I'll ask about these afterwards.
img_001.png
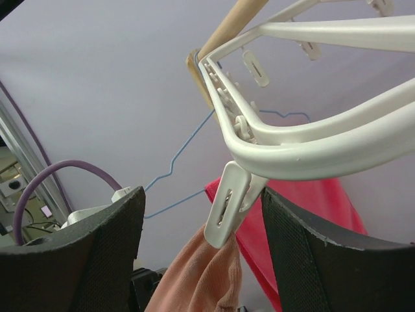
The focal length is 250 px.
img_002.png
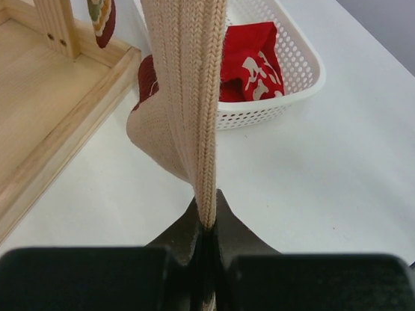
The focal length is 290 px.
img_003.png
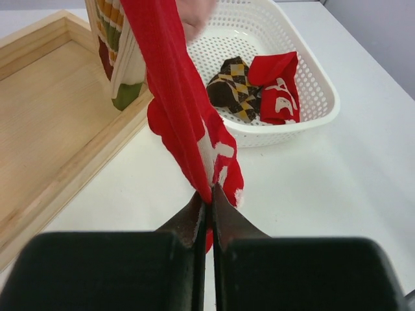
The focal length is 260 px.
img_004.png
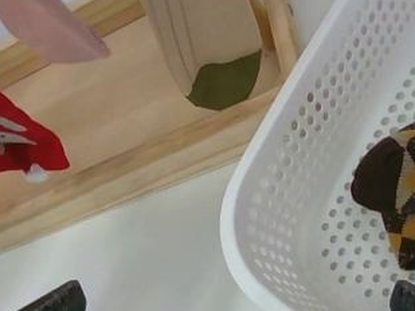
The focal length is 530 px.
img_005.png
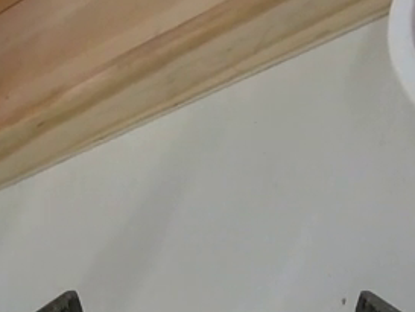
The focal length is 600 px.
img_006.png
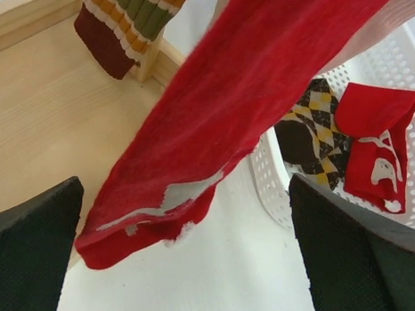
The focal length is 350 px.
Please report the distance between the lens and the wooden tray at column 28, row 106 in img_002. Approximately 15 inches
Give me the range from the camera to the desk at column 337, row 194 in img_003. Approximately 16 inches
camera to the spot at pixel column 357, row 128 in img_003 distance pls Approximately 20 inches
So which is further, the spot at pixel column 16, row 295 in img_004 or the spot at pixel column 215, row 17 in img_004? The spot at pixel column 16, row 295 in img_004
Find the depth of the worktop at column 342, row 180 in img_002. Approximately 17 inches
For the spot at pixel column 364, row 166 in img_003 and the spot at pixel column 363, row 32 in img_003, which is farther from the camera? The spot at pixel column 363, row 32 in img_003
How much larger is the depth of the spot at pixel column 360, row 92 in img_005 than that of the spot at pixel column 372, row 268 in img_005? Approximately 2 inches
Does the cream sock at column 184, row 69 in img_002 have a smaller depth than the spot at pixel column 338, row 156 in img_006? Yep
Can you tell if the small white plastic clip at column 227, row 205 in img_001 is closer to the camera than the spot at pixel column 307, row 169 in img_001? Nope
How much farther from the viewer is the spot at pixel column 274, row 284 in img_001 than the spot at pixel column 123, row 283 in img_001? Approximately 12 inches
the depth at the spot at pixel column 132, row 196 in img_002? Approximately 14 inches
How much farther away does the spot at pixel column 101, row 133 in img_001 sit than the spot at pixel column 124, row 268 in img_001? Approximately 21 inches
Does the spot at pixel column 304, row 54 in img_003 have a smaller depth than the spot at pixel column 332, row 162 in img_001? Nope
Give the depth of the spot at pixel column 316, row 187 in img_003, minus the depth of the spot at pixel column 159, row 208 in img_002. 2 inches
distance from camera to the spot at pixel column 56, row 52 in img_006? Approximately 15 inches
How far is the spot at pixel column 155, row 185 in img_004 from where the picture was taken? Approximately 19 inches
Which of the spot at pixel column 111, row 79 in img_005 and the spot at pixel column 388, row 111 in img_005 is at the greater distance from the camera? The spot at pixel column 111, row 79 in img_005
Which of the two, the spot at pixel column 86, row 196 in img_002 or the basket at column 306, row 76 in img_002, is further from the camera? The basket at column 306, row 76 in img_002
